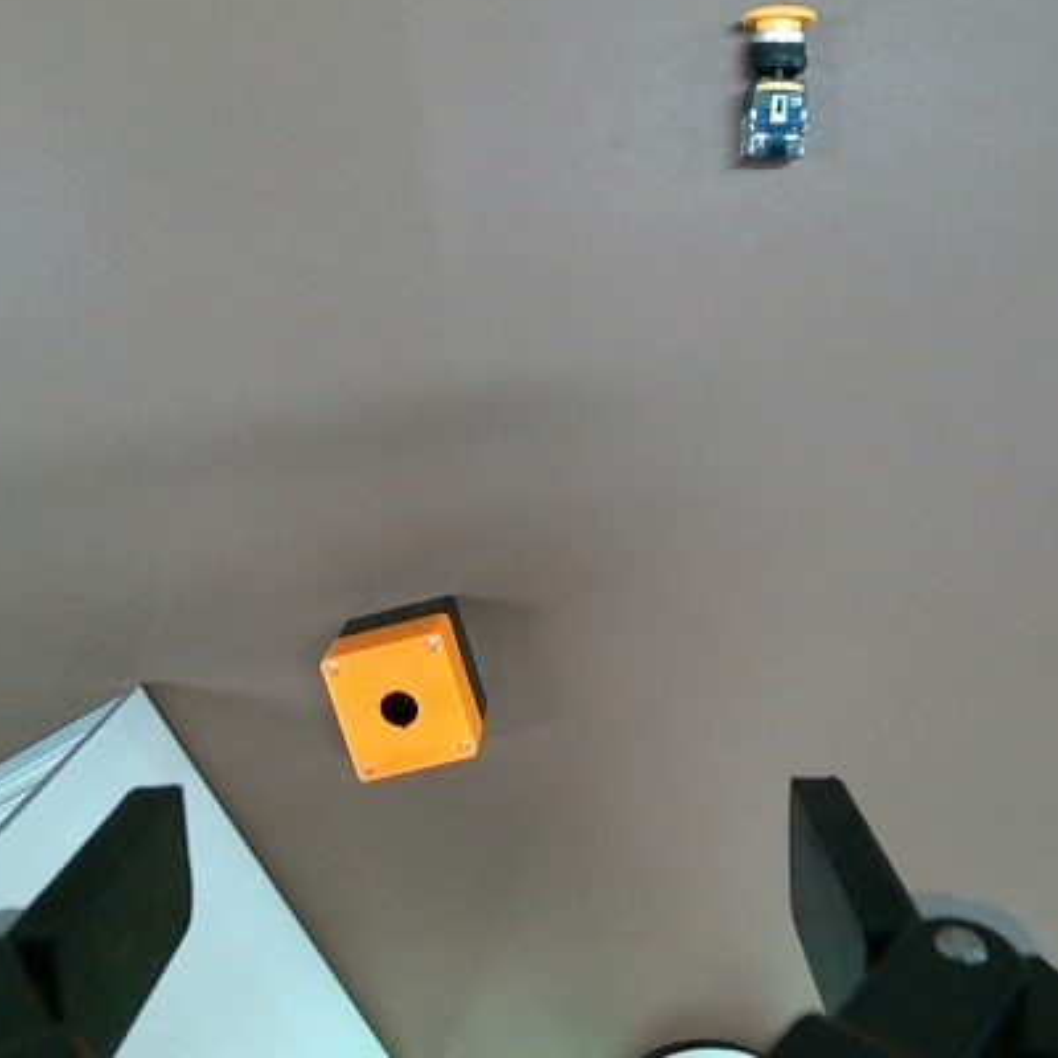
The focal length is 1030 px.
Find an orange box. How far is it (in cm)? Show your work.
Pixel: (406, 689)
Edges: (337, 713), (473, 669)
Size in the image = √((473 − 337)² + (713 − 669)²) = 143 px
Real size ≈ 8.0 cm
Distance from the camera = focal length × real size ÷ size in the image = 1030 × 8.0 ÷ 143 = 57.6 cm
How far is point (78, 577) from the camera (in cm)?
63.7
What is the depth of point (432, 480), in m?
0.616
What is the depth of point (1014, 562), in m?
0.611
